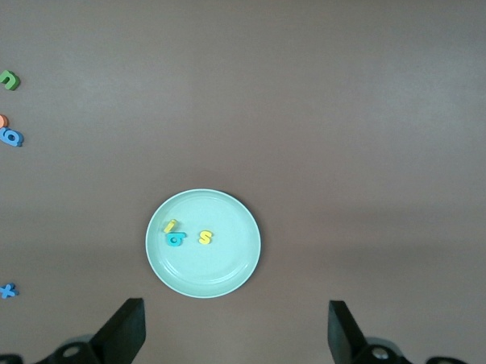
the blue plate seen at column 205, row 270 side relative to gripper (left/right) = Left.
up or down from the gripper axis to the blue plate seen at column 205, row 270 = Down.
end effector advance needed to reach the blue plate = 39.5 cm.
